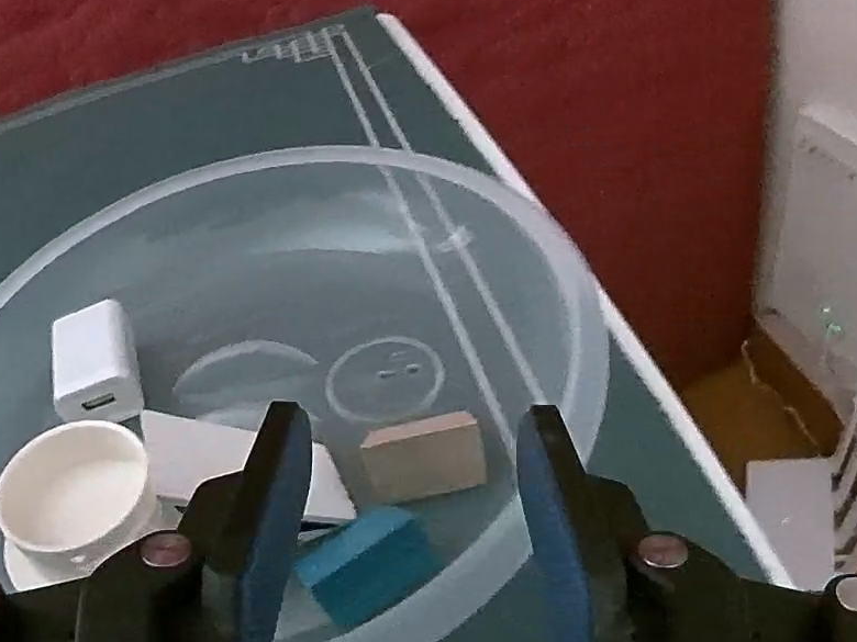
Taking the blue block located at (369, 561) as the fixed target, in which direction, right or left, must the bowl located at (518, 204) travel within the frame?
left

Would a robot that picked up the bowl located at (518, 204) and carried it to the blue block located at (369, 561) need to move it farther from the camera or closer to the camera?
closer

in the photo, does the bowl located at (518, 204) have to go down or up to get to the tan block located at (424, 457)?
down

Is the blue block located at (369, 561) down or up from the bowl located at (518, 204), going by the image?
down

